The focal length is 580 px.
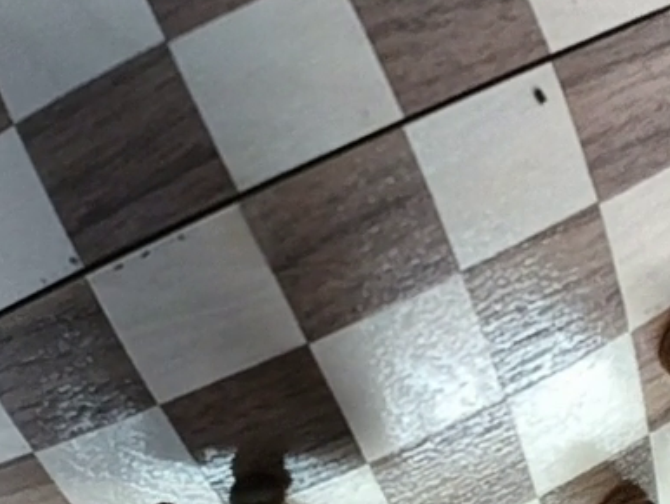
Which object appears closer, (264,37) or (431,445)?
(264,37)

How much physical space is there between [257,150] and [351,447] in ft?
0.196

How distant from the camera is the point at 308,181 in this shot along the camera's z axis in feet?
0.321

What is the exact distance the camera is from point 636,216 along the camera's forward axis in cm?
10.7

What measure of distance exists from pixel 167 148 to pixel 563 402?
9.3 cm

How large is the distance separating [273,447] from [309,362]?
0.064 feet

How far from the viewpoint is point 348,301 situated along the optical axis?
10.4cm

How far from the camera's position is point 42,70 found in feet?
0.289

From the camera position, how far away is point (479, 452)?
4.55 inches

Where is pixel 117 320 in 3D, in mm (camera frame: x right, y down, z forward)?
(-39, 13, 100)

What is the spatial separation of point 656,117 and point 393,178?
5.6 centimetres

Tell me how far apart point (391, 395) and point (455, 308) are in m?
0.021

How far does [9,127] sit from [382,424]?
0.089 m

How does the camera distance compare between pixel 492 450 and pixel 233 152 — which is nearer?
pixel 233 152

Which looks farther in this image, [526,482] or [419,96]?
[526,482]

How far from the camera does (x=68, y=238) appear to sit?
9.5cm

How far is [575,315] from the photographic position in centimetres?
11.0

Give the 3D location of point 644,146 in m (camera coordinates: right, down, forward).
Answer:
(0.062, -0.020, 0.104)

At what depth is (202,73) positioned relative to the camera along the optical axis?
0.301 ft

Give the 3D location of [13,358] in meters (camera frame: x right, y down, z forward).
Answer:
(-0.061, 0.021, 0.099)

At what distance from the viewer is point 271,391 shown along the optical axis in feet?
0.349
